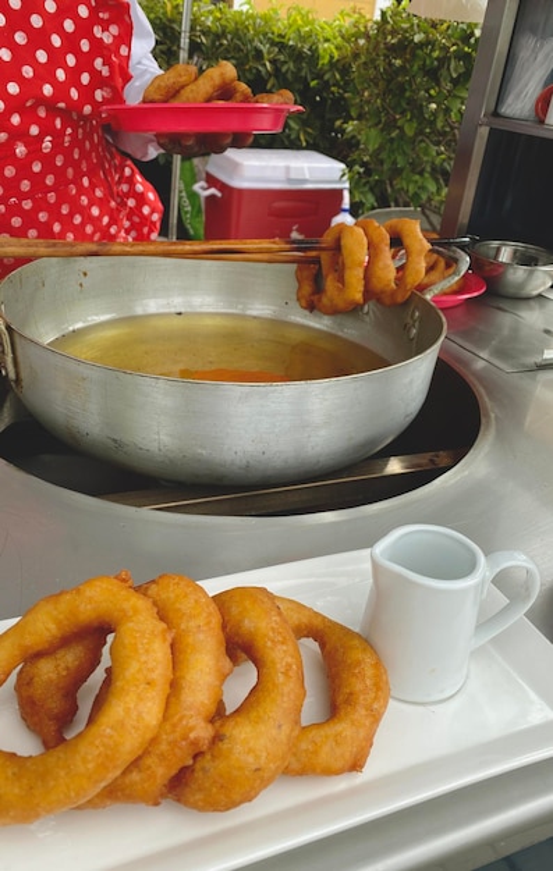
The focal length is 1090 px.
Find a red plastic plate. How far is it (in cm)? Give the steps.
Position in the image: (199, 117)
Edge pixels: (103, 118), (304, 110)
Apparent size = √((304 − 103)² + (118 − 110)²) = 201 px
Actual size ≈ 27.0 cm
Depth = focal length × actual size ÷ apparent size = 1090 × 27.0 ÷ 201 = 146.4 cm
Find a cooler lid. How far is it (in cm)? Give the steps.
Position in the image: (277, 169)
Edge pixels: (206, 166), (346, 173)
Apparent size = √((346 − 206)² + (173 − 166)²) = 140 px
Actual size ≈ 34.7 cm
Depth = focal length × actual size ÷ apparent size = 1090 × 34.7 ÷ 140 = 270.2 cm
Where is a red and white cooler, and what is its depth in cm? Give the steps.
Position in the image: (270, 194)
Edge pixels: (204, 199), (347, 187)
Apparent size = √((347 − 204)² + (199 − 187)²) = 144 px
Actual size ≈ 36.4 cm
Depth = focal length × actual size ÷ apparent size = 1090 × 36.4 ÷ 144 = 275.5 cm
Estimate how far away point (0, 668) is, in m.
0.899
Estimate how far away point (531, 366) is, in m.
1.554
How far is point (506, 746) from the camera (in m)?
0.918
